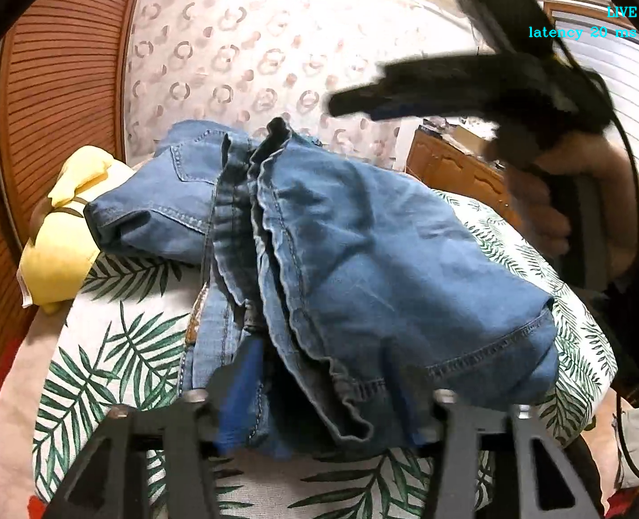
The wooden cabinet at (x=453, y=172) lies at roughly 165 centimeters from the camera.
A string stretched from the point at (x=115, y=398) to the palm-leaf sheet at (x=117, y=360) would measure 3 centimeters.
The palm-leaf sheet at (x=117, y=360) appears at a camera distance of 13 centimeters.
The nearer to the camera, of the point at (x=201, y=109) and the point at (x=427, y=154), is the point at (x=201, y=109).
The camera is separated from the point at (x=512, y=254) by 37 centimeters.
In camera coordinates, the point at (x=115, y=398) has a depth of 11 centimeters.
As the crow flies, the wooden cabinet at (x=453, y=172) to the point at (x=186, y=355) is 193 centimeters.
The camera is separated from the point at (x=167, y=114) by 152 centimeters.
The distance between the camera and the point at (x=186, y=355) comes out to 12 centimeters.
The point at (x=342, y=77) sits 165 centimeters from the camera.
